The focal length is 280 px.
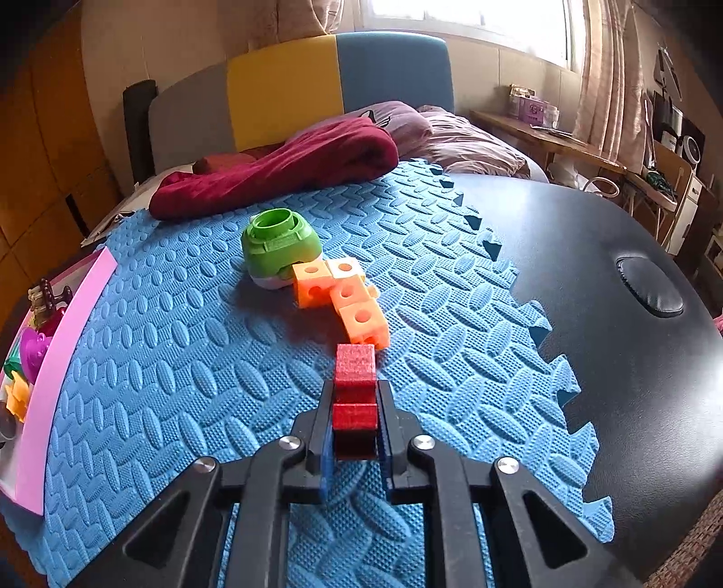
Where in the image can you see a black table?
(609, 294)

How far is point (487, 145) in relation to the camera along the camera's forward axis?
16.41 inches

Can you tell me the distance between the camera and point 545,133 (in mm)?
660

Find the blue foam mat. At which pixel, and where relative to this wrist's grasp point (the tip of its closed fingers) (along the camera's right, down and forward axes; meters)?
(180, 362), offset (-0.112, -0.007, 0.020)

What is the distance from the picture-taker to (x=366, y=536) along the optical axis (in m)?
0.086

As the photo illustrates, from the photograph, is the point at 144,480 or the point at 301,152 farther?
the point at 301,152

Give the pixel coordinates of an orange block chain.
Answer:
[343, 294]

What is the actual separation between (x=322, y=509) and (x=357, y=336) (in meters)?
0.081

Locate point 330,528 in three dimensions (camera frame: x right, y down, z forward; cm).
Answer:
(-1.0, 8.7, 8.9)

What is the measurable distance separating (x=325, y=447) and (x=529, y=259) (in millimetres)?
216

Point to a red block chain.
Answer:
[355, 388]

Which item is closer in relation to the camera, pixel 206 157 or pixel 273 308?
pixel 273 308

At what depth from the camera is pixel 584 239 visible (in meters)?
0.234

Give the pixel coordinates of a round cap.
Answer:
(651, 284)

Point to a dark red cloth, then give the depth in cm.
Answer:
(280,177), 26.6 cm

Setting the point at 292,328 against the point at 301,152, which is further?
the point at 301,152

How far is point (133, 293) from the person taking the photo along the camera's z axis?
20.3cm

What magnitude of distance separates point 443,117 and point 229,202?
56.1 cm

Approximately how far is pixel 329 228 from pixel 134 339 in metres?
0.189

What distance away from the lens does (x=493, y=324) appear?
154 mm

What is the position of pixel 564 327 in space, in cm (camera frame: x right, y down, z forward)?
(14.2, 0.8, 14.9)

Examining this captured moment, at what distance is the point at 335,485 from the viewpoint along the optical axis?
10.2 centimetres

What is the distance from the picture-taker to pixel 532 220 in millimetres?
251
